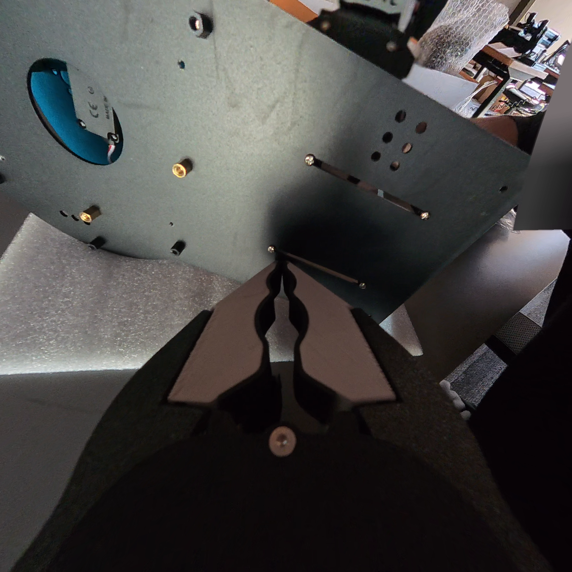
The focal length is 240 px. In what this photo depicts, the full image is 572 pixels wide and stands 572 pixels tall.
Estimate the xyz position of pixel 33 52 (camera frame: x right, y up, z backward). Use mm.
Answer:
(-102, 94, -97)

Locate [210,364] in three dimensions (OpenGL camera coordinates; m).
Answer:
(-0.023, -0.024, -0.073)

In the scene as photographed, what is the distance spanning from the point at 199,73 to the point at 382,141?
0.261ft

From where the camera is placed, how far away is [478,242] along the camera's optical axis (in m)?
0.31

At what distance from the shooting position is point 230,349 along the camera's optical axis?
78 mm

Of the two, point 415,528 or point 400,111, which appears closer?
point 415,528

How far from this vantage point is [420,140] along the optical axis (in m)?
0.10

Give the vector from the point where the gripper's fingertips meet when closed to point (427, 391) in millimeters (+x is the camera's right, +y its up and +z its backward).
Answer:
(39, -43, 87)

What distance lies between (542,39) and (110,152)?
4.89 meters

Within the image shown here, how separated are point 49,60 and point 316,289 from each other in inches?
5.95

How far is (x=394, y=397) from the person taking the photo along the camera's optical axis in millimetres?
65

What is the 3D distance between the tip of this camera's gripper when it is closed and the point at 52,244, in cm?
15.2

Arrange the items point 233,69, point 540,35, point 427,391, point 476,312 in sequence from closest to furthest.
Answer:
point 427,391 < point 233,69 < point 476,312 < point 540,35

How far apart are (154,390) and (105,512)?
0.03m

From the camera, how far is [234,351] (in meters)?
0.08

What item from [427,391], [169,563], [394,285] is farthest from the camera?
[394,285]

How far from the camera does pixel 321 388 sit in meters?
0.07

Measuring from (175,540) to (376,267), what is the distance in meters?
0.14

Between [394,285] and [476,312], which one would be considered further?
[476,312]

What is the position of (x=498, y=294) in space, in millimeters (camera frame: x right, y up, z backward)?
(236, -9, -266)

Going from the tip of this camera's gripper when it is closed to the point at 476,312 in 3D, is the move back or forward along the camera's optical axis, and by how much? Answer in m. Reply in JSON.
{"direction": "forward", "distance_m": 0.087}

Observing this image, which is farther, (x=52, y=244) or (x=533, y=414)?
(x=533, y=414)

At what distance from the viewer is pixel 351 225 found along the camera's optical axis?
0.426ft

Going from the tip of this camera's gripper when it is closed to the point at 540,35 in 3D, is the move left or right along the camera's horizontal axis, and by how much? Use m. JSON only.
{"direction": "right", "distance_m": 2.809}

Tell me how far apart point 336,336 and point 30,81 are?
16.8cm

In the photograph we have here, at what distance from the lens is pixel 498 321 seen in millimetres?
241

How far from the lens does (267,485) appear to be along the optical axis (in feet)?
0.15
